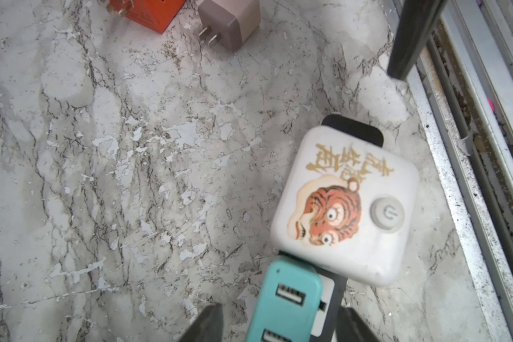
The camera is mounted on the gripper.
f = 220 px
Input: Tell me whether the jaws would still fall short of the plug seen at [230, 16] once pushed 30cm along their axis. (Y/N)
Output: N
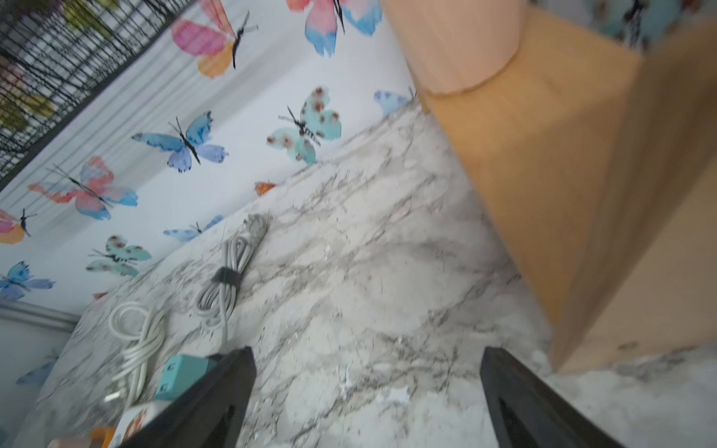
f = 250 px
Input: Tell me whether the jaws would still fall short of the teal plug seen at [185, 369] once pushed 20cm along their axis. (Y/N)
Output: N
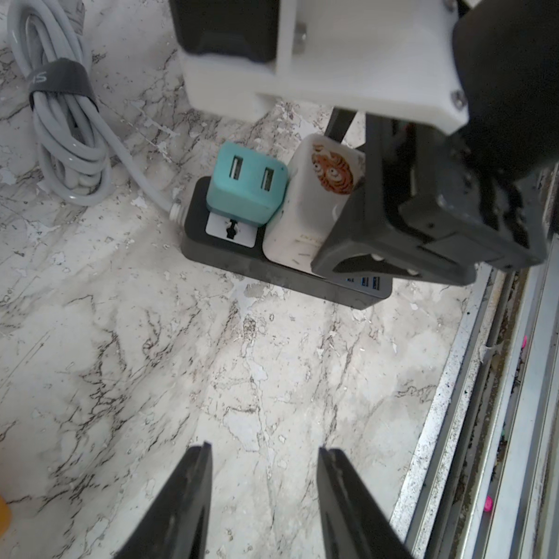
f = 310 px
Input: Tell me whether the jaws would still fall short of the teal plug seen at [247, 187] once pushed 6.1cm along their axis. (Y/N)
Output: Y
